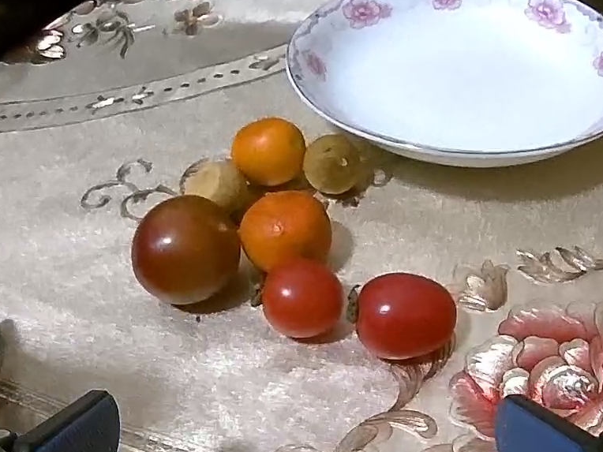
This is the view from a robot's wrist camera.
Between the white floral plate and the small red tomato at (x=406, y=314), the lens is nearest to the small red tomato.
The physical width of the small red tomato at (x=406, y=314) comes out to 1.3 inches.
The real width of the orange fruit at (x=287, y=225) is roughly 1.3 inches.
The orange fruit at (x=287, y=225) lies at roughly 8.4 inches from the camera.
